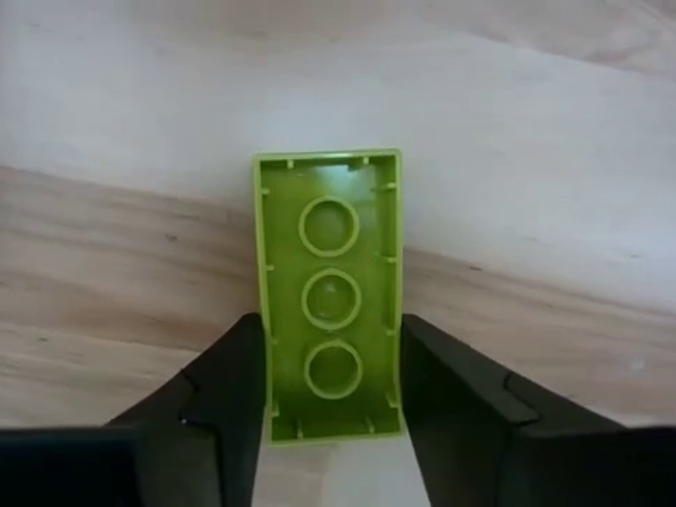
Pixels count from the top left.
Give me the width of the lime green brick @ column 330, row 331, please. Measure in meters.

I'd estimate 0.030 meters.

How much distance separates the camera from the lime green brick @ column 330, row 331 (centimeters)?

10.1 centimeters.

